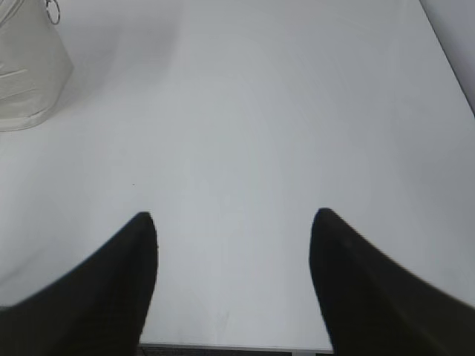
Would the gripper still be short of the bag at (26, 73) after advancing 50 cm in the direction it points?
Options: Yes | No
No

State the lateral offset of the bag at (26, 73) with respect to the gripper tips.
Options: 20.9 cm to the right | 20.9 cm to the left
20.9 cm to the left

